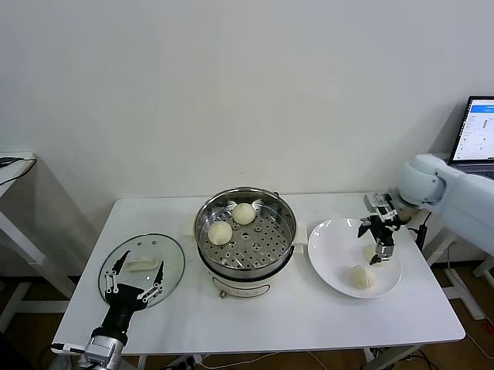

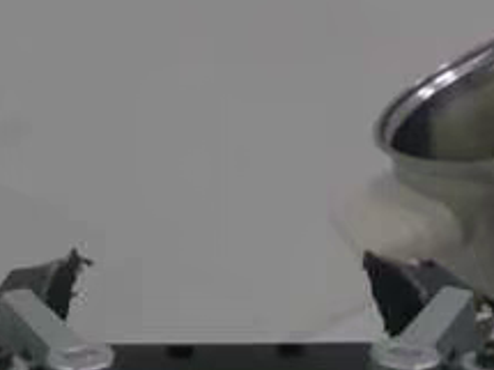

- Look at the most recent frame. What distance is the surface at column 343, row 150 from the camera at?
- 70.6 cm.
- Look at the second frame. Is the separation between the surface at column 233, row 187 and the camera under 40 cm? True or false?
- False.
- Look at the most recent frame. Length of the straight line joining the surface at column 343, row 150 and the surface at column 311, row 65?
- 8.5 cm.
